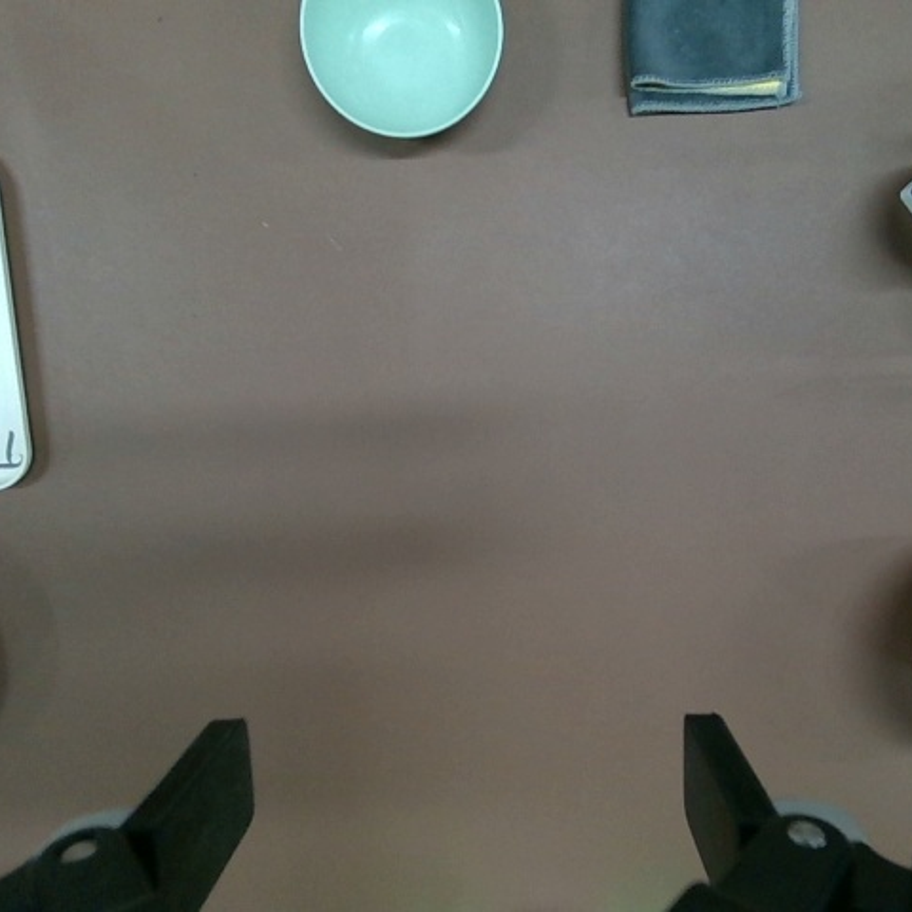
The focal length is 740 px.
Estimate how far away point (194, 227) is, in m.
0.560
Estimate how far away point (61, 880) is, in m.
0.097
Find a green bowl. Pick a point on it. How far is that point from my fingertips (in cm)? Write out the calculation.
Where the fingertips would meet: at (469, 726), depth ≈ 16.4 cm
Green bowl: at (405, 67), depth ≈ 53.2 cm
Forward = object depth - fingertip depth = 53.2 - 16.4 = 36.8 cm
Right of the fingertips ≈ -7.1 cm
Down from the fingertips ≈ -34.5 cm
Straight-line distance = √(forward² + right² + down²) = √(36.8² + (-7.1)² + (-34.5)²) = 50.9 cm
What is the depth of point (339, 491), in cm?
59.7
